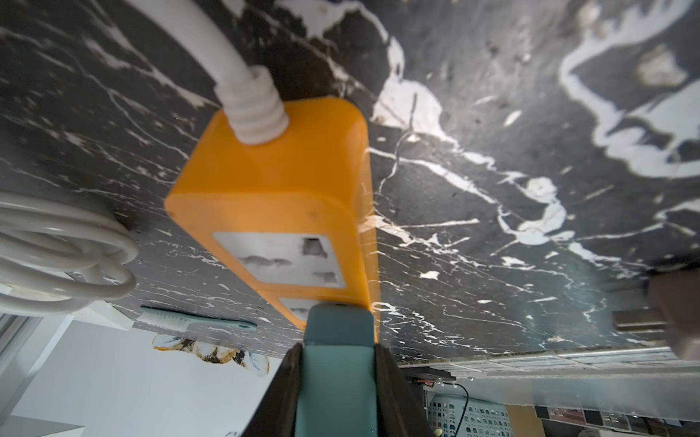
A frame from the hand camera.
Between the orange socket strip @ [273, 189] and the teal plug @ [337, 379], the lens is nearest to the orange socket strip.
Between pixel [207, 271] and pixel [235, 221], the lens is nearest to pixel [235, 221].
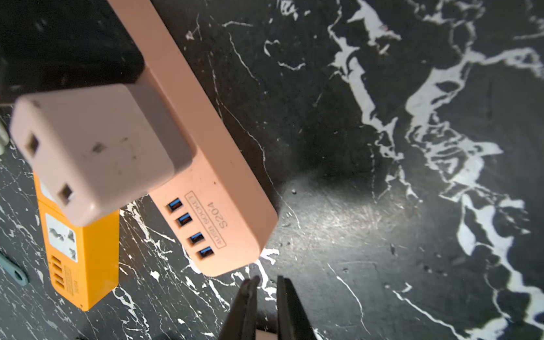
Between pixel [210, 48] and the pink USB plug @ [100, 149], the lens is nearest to the pink USB plug @ [100, 149].
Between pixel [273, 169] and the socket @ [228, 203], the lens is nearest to the socket @ [228, 203].
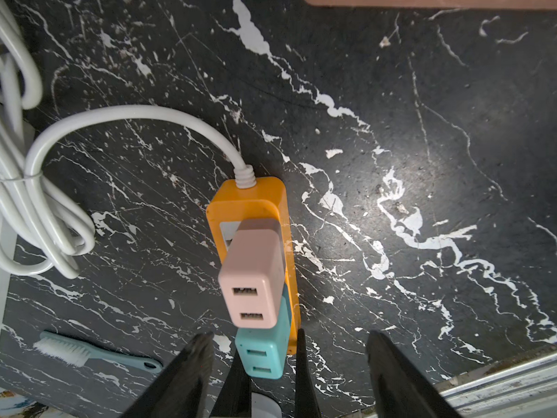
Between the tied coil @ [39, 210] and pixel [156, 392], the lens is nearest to pixel [156, 392].
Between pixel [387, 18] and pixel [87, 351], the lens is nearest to pixel [387, 18].
